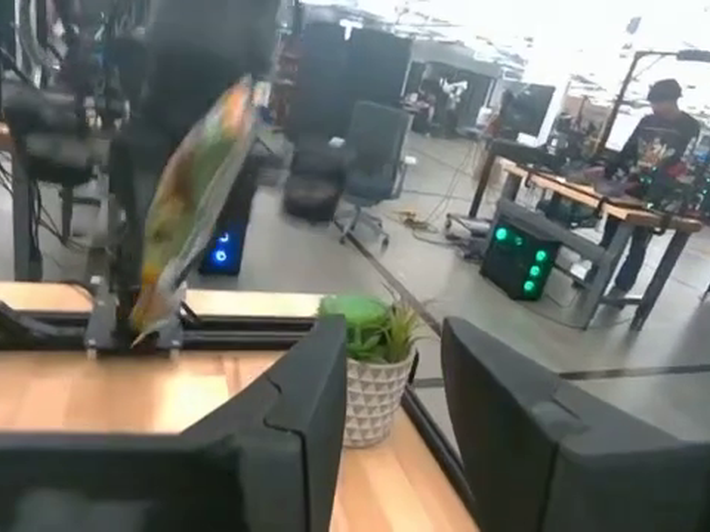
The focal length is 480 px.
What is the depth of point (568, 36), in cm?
447.1
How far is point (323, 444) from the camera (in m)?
0.075
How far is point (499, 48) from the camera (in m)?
4.656
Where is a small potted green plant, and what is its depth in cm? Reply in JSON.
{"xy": [383, 324], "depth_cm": 57.2}
